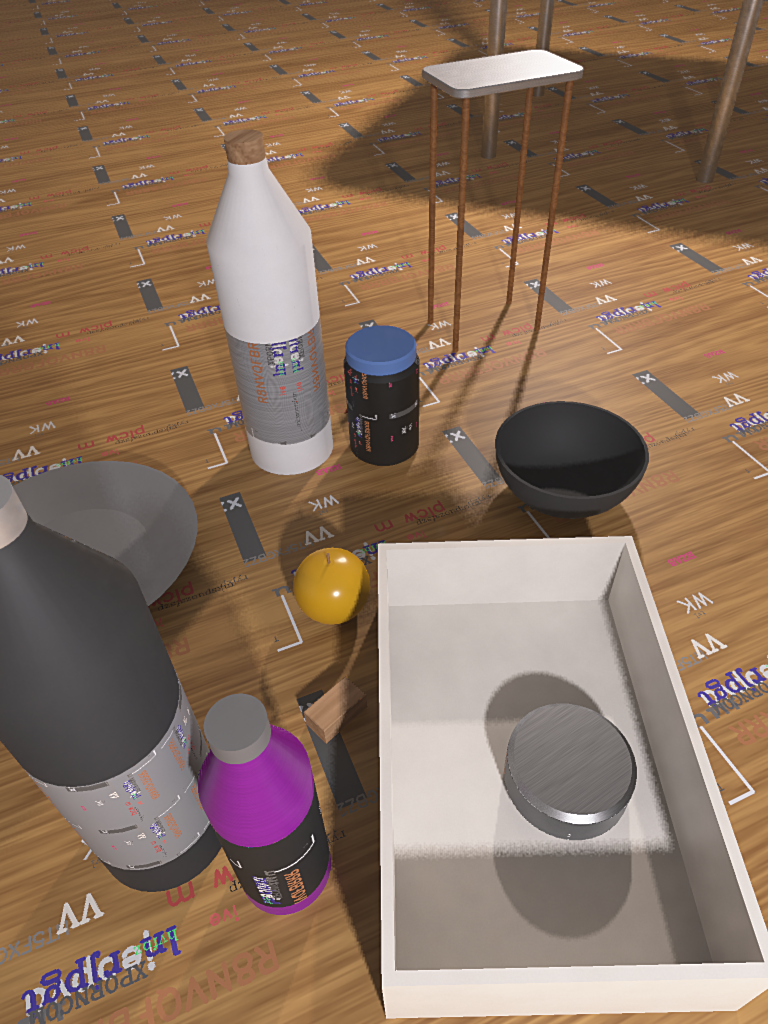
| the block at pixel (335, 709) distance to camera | 21 inches |
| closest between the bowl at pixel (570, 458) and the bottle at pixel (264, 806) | the bottle |
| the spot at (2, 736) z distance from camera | 13 inches |
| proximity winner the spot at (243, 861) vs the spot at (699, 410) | the spot at (243, 861) |
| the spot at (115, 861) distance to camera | 17 inches |
